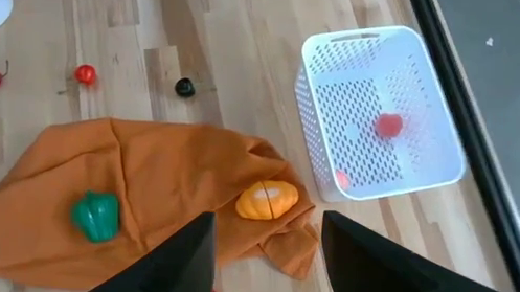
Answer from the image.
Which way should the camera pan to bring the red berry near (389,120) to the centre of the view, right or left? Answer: right
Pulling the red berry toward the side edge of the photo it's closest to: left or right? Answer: right
